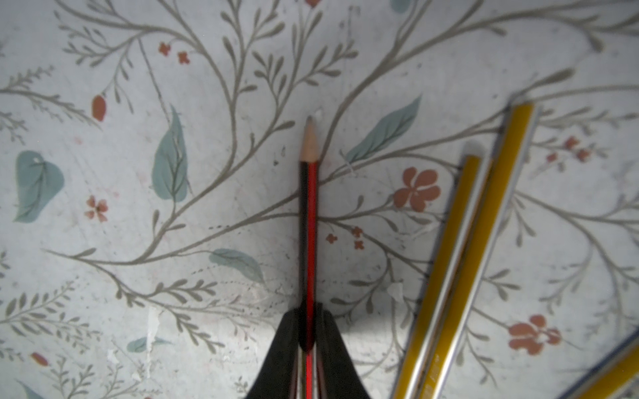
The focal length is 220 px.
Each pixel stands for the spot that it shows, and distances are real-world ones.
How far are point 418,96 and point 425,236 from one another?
0.046 meters

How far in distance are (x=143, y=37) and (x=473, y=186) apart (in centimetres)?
12.0

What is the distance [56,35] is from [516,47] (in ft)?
0.491

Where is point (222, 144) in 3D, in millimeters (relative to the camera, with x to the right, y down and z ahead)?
(-32, -17, 81)

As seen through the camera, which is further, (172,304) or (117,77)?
(172,304)

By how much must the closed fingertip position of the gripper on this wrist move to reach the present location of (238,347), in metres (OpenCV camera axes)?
(-0.034, 0.015, 0.007)

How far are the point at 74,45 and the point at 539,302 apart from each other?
190 mm

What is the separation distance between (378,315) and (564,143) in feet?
0.277

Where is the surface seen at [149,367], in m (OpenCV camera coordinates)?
(-0.079, 0.080, 0.110)

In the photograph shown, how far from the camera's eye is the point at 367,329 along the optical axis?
9.4 centimetres

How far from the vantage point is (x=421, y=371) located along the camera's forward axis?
9.4 centimetres

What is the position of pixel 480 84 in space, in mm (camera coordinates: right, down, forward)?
(53, -32, 70)

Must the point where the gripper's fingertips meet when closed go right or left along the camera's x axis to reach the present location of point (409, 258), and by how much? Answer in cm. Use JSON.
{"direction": "right", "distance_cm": 3.7}

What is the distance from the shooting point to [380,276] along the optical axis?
3.47 inches

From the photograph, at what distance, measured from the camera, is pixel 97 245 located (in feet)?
0.313

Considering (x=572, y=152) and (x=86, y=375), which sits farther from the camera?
(x=86, y=375)

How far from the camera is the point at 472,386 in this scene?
0.318 ft

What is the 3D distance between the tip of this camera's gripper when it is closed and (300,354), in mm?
14

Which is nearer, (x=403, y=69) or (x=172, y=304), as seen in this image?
(x=403, y=69)

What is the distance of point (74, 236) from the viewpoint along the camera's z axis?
95 mm

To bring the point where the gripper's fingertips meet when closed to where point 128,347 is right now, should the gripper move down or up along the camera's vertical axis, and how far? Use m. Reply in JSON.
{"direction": "down", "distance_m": 0.018}

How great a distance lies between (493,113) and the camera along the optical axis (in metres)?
0.071

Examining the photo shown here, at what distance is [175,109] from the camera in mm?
79

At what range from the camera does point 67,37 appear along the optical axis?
0.251ft

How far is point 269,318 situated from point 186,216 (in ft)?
0.174
